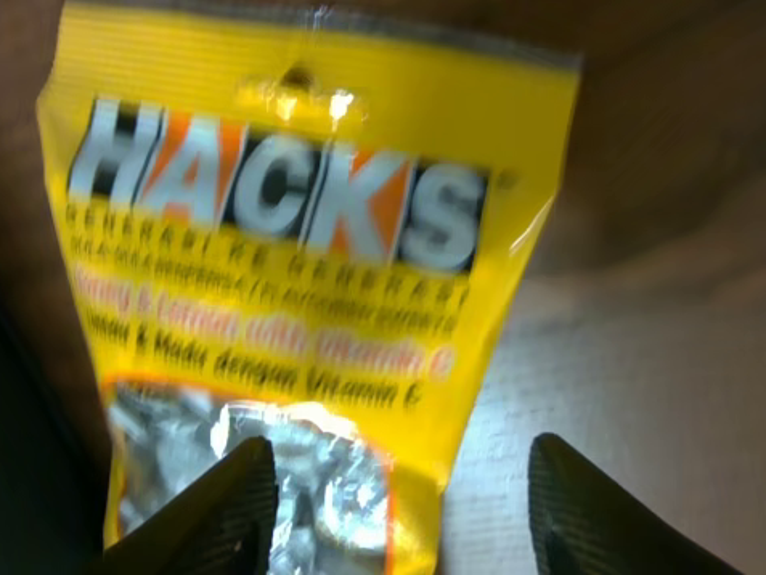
**remaining fingertip advance to the yellow pack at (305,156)? (Unit: inches) Tell me briefly.**
1.0 inches in the pointing direction.

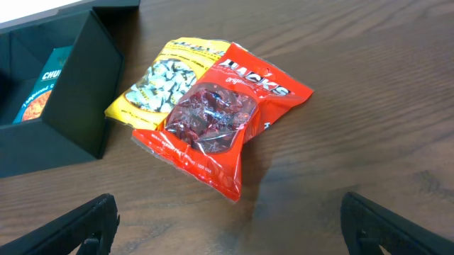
**remaining fingertip advance to the yellow pack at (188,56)? (Unit: inches) Tell me briefly.**
8.8 inches in the pointing direction.

